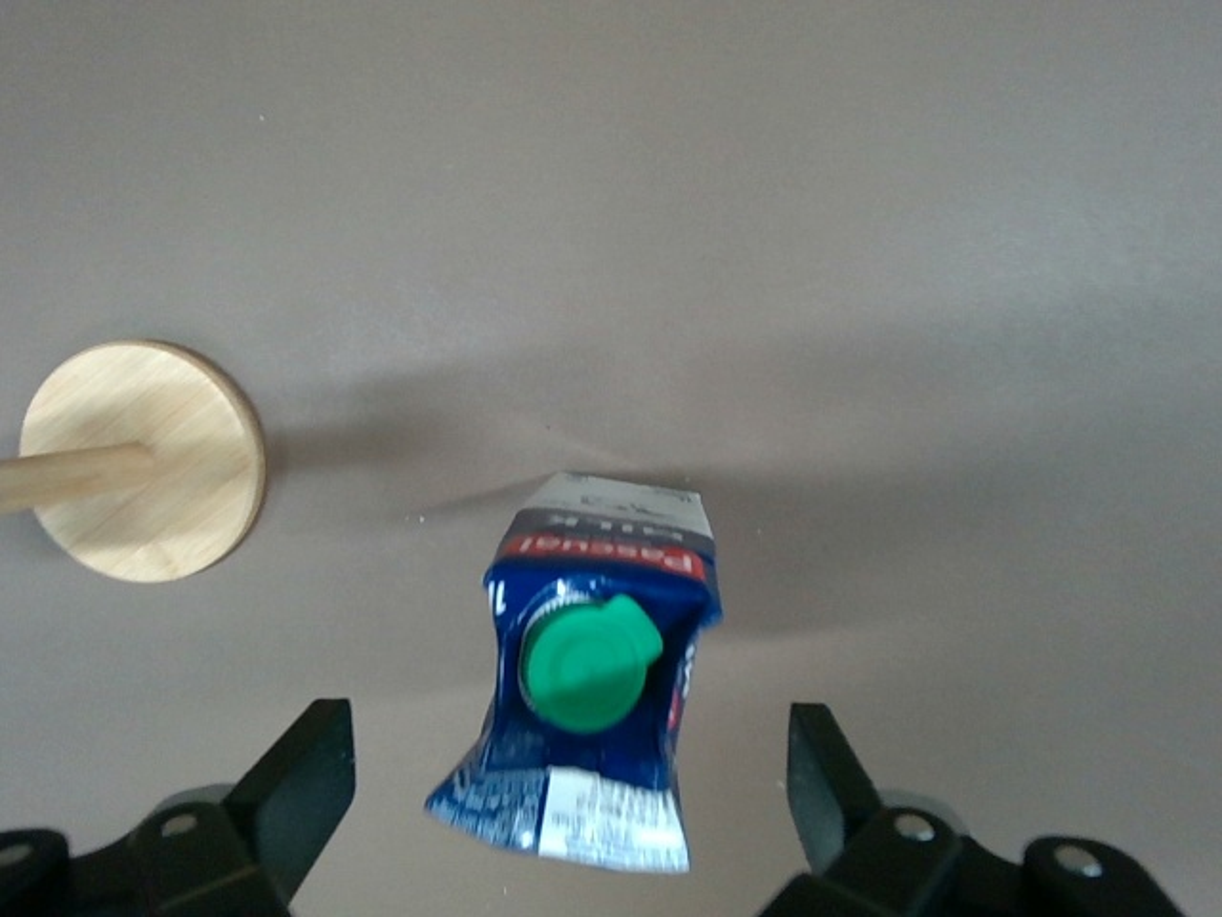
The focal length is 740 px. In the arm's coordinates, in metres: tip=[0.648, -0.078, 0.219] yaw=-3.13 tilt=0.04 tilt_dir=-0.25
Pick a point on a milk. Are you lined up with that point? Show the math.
Milk: at (590, 696)
Where the gripper would land: (576, 719)
Gap right in the image ≈ 0.004 m
Gap up in the image ≈ 0.006 m
Image right, in the arm's axes = (cos(yaw), sin(yaw)) = (cos(-3.13), sin(-3.13)) = (-1.000, -0.012)
Image up, in the arm's axes = (-sin(yaw), cos(yaw)) = (0.012, -1.000)
Move = gap right × image right + gap up × image up = 0.004 × (-1.000, -0.012) + 0.006 × (0.012, -1.000) = (-0.004, -0.006) m
Target = tip + move = (0.648, -0.078) + (-0.004, -0.006) = (0.644, -0.084) m
Distance to move = √((-0.004)² + (-0.006)²) = 0.007 m
Lined up (within 0.02 m)? 0.007 < 0.02, so yes
